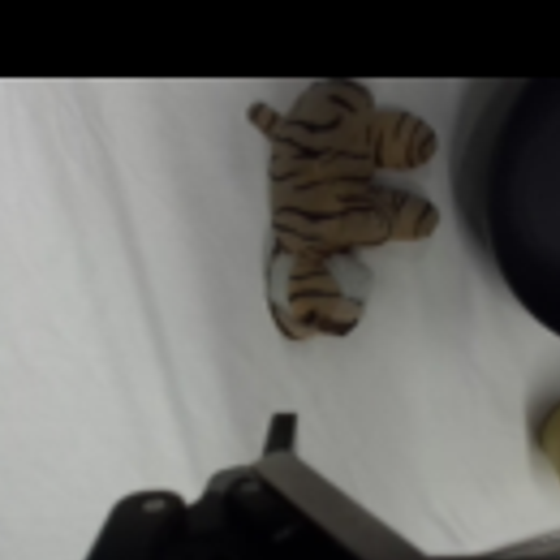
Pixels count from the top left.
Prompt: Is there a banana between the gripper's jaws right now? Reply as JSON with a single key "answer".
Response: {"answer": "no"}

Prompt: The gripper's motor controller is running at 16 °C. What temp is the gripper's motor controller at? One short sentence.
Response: The gripper's motor controller is at 16 °C.

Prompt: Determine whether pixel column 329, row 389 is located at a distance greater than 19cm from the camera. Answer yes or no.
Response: Yes.

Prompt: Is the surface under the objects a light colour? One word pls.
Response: Yes

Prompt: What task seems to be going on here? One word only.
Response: Grasping

